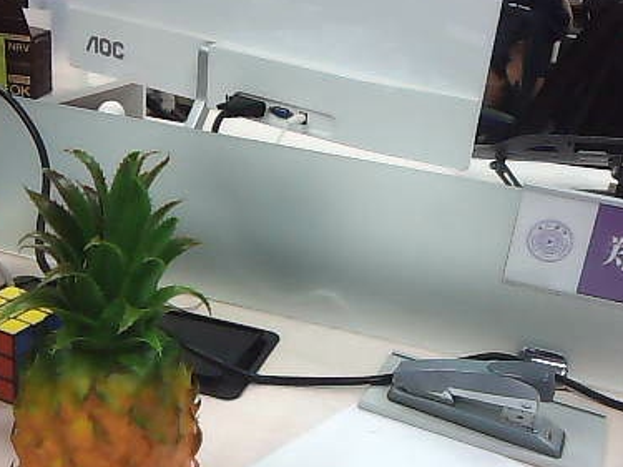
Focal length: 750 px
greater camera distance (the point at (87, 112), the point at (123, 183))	point at (87, 112)
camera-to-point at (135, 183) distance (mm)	386
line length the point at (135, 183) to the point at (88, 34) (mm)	616
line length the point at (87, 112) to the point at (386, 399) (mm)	366
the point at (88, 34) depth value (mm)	933
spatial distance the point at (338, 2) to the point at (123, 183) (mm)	428
